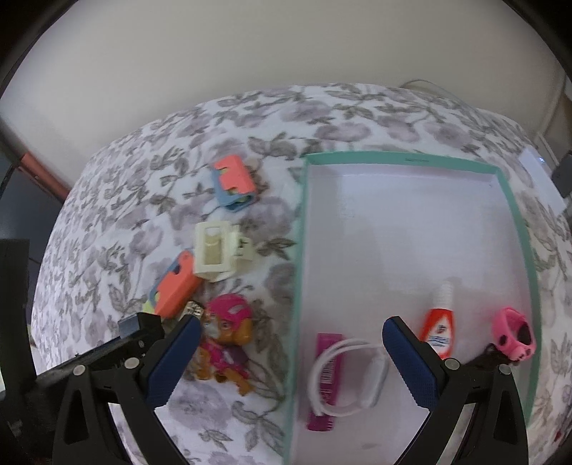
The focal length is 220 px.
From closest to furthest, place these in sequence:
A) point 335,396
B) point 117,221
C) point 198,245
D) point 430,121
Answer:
point 335,396, point 198,245, point 430,121, point 117,221

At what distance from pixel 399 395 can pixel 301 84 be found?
454 mm

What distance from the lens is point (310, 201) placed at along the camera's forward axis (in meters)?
0.207

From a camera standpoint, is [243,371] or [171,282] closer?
[243,371]

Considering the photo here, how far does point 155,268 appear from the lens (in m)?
0.223

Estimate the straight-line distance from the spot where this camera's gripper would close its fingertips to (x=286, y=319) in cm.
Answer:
5.0

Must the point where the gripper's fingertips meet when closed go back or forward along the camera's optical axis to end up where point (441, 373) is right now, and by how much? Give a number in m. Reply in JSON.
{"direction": "back", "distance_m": 0.072}

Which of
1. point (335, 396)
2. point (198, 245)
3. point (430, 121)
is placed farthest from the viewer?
point (430, 121)

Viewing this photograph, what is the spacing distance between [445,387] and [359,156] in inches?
7.74

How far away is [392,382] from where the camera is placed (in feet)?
0.441

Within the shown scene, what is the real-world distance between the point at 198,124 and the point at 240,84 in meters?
0.126

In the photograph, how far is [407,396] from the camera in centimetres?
12.7

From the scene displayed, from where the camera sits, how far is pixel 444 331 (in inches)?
4.81

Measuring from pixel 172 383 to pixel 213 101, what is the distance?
0.475 metres

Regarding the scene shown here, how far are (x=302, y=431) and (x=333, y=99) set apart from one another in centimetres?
40.8

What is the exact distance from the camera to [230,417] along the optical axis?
149 mm

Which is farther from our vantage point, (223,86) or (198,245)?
(223,86)

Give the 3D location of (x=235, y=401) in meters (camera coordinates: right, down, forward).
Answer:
(-0.047, 0.129, 0.154)

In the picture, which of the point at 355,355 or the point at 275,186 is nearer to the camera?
the point at 355,355

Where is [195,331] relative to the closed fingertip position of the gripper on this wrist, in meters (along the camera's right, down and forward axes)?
(-0.048, 0.003, -0.032)

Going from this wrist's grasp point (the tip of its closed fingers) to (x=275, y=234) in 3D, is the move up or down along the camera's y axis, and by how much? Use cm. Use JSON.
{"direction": "up", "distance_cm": 5.3}

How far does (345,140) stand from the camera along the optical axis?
23.3 centimetres

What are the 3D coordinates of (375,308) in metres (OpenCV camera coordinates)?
(0.067, 0.044, 0.160)

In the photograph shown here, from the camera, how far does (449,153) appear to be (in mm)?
200

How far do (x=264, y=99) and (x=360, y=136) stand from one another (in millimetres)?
195

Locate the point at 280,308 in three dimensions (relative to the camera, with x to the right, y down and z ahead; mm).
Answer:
(-8, 47, 179)

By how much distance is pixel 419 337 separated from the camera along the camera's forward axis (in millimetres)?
139
